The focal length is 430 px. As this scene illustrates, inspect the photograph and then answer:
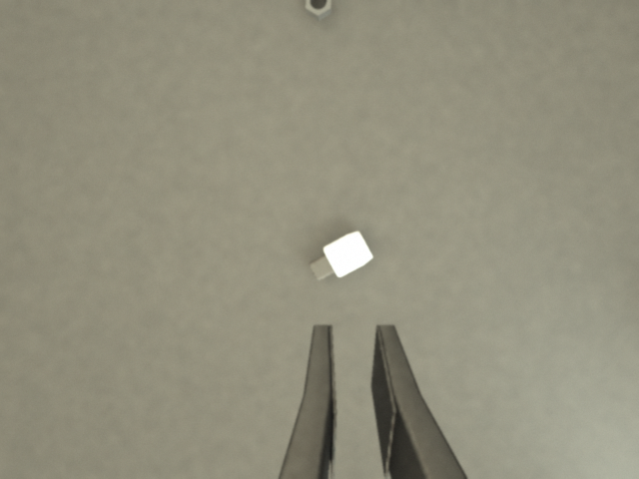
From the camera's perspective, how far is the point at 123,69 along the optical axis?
0.764ft

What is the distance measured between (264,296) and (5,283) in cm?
14.9

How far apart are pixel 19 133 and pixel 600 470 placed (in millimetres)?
377

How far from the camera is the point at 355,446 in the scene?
0.809 ft

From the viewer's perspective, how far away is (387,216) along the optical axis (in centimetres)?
23.4

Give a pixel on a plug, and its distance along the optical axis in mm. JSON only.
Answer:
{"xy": [341, 256], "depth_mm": 229}

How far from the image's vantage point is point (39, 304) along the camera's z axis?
0.246 metres

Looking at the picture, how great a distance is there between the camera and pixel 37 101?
0.774 ft

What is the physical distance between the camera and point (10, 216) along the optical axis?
0.794ft

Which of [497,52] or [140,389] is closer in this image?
[497,52]

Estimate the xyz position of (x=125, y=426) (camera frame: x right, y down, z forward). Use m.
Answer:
(-0.114, 0.109, 0.250)

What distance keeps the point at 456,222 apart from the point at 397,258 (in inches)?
1.48

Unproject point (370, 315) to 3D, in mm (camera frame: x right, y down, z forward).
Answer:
(29, 43, 240)

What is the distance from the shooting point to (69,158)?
9.37 inches

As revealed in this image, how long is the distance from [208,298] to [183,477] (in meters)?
0.108

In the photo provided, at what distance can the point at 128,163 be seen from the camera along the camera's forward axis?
23.7 cm

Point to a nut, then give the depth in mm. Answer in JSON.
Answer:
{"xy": [319, 12], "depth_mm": 220}
